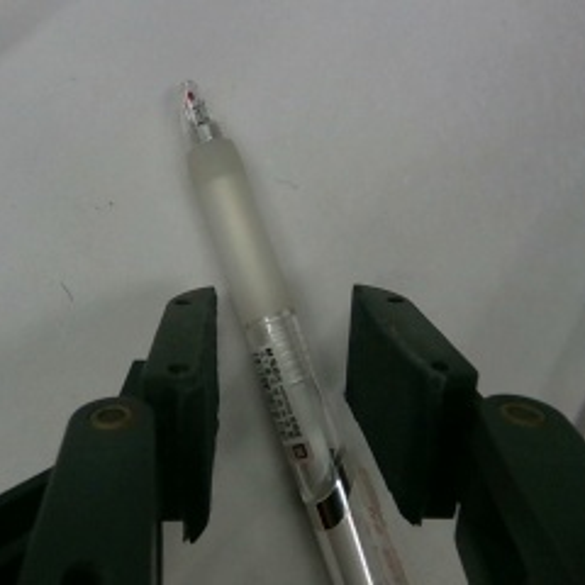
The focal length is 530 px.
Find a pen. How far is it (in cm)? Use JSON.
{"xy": [354, 542], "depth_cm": 9.3}
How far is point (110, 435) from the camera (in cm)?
6.1
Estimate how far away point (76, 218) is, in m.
0.12
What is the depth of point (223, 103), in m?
0.13
